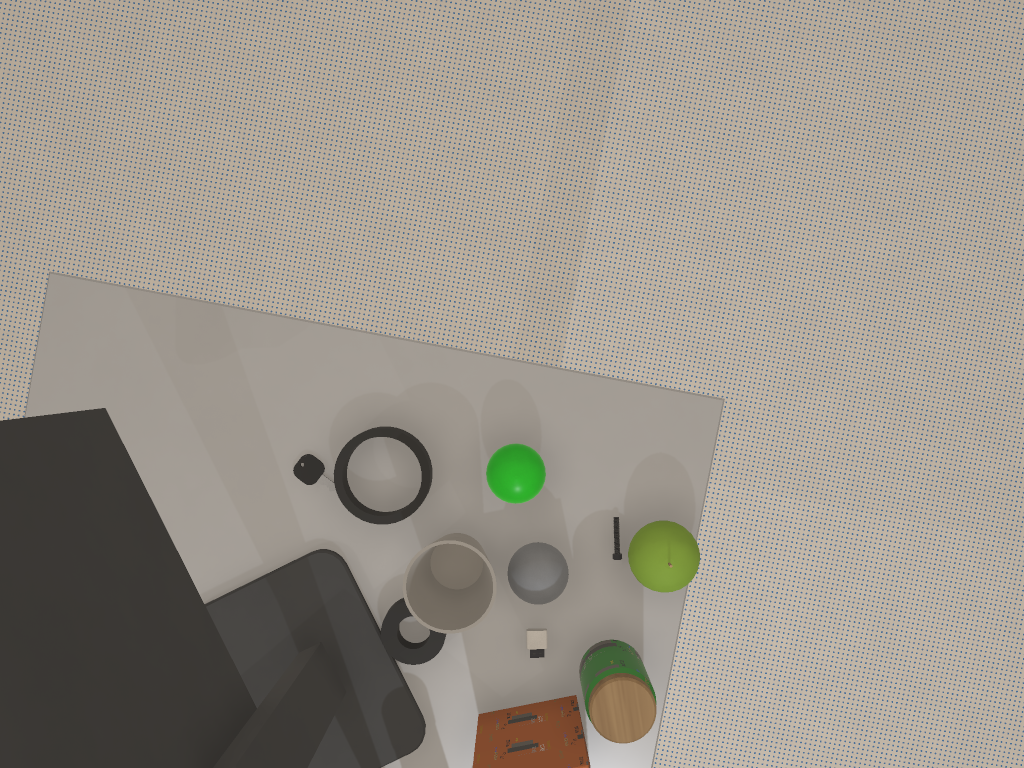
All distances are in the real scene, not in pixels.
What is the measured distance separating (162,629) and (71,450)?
5.76 inches

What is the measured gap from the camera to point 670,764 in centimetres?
175.1

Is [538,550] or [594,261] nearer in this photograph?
[538,550]

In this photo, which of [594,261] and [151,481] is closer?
[151,481]

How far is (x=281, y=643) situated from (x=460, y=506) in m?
0.219

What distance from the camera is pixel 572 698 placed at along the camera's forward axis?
0.891 metres

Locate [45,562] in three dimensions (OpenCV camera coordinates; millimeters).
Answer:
(-291, 111, 569)

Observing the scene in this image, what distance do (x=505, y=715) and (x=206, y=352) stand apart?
1.500 feet

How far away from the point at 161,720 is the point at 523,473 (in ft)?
1.192

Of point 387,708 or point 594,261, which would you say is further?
point 594,261

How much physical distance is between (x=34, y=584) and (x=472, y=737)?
0.488 m

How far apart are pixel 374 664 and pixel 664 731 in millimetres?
1037

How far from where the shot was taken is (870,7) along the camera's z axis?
1.706m

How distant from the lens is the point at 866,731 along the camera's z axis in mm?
1746

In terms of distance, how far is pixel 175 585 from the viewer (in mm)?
718

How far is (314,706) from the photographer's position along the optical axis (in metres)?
0.797

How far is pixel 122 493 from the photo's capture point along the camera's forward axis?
706 millimetres

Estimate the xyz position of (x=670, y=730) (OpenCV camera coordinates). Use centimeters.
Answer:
(30.4, 66.4, 174.9)

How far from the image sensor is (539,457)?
2.809 ft

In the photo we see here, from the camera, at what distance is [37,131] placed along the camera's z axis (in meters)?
1.725

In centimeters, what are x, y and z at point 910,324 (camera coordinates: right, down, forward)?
(75.3, -11.2, 172.3)
